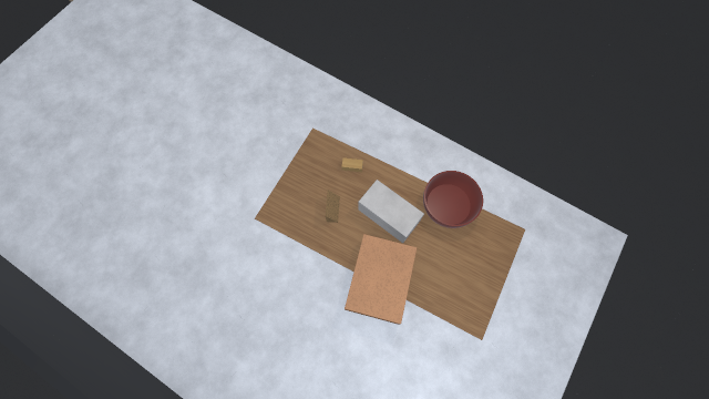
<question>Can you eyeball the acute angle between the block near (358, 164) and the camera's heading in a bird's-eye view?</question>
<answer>83 deg</answer>
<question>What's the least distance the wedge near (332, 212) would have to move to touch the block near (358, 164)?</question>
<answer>77 millimetres</answer>
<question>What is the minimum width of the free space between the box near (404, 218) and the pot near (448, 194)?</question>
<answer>15 millimetres</answer>
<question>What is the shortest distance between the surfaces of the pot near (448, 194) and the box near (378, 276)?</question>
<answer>85 millimetres</answer>
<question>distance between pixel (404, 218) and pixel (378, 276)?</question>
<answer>154 millimetres</answer>
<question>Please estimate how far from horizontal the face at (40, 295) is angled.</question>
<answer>90 deg</answer>
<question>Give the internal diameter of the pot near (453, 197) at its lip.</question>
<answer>142 millimetres</answer>
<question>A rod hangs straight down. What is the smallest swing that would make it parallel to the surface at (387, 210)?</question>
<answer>90 deg</answer>
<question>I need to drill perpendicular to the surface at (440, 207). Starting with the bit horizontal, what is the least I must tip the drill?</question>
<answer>90 deg</answer>
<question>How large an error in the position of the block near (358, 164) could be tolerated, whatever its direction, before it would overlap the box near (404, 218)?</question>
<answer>60 millimetres</answer>
